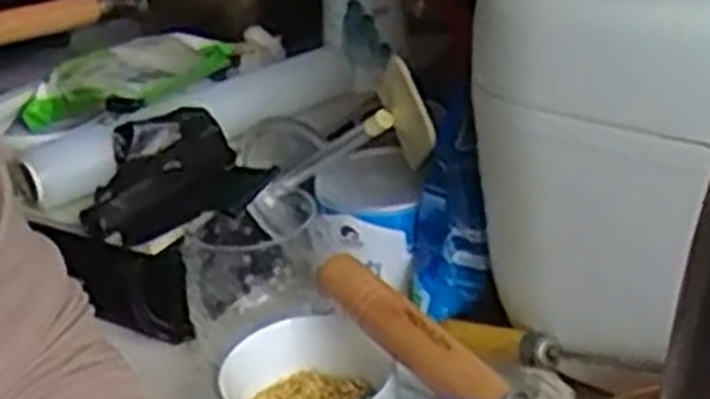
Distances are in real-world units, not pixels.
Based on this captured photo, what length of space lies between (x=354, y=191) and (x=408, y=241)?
0.047 meters

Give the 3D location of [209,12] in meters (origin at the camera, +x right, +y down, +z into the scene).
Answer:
(-0.120, -0.154, 0.839)

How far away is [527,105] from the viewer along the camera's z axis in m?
0.477

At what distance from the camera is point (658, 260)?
452mm

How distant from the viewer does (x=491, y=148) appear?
51.9 cm

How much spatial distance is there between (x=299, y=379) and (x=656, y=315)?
209mm

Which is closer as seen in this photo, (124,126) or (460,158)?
(460,158)

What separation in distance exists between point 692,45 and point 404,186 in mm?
259

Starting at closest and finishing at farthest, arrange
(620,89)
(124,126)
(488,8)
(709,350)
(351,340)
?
(709,350)
(620,89)
(488,8)
(351,340)
(124,126)

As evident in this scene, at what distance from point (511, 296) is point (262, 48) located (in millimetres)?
331

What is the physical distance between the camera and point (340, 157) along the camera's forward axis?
67.4cm

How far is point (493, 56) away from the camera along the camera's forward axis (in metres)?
0.500

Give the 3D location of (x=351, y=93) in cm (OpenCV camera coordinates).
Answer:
(-0.3, -8.2, 78.7)

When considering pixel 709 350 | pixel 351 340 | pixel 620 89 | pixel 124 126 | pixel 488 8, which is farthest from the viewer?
pixel 124 126

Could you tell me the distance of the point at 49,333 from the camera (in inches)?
14.20

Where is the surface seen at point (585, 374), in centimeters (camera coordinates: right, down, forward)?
(12.3, 9.4, 54.1)

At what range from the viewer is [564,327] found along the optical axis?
52.2 centimetres

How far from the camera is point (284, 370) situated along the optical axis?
1.880 feet

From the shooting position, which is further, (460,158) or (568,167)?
(460,158)

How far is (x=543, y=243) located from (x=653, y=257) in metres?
0.067

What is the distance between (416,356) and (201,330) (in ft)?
0.567

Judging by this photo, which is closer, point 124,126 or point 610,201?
point 610,201

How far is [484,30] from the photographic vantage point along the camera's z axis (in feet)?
1.661
